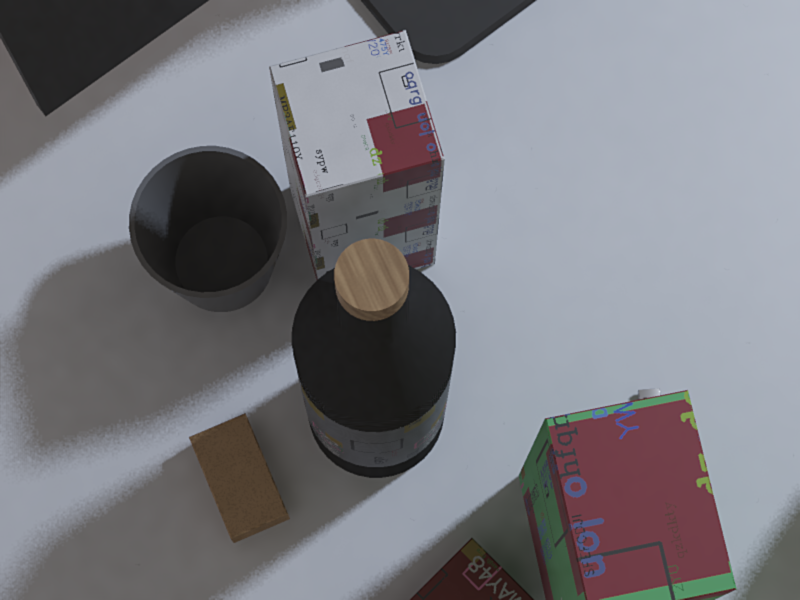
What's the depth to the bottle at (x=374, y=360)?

810 millimetres.

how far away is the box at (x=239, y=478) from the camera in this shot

The camera is 1004 millimetres from the box at (x=239, y=478).

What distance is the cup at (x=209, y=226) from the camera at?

Roughly 1057 millimetres.

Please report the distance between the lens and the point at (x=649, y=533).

Approximately 840 millimetres.

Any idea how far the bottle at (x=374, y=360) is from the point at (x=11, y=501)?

Roughly 306 millimetres in a straight line.

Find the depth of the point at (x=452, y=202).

The camera is 1065 millimetres from the point at (x=452, y=202).

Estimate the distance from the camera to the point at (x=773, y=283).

About 1055 millimetres.

